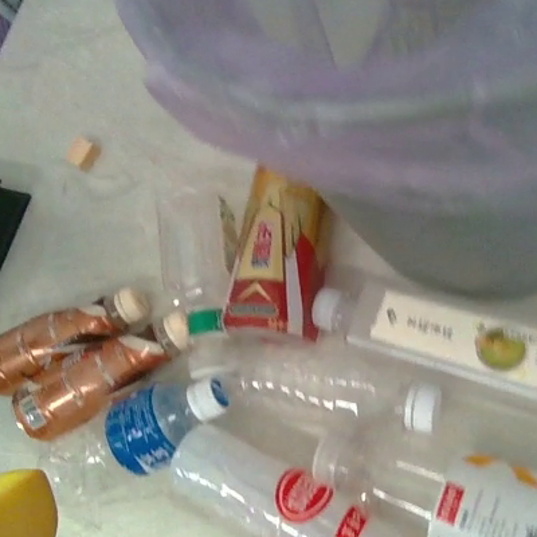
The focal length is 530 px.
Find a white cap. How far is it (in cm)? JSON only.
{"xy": [423, 396], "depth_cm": 34.2}
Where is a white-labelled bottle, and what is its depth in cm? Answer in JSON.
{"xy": [489, 516], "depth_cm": 28.9}
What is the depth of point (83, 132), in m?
0.595
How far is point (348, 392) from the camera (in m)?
0.361
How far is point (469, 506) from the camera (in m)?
0.294
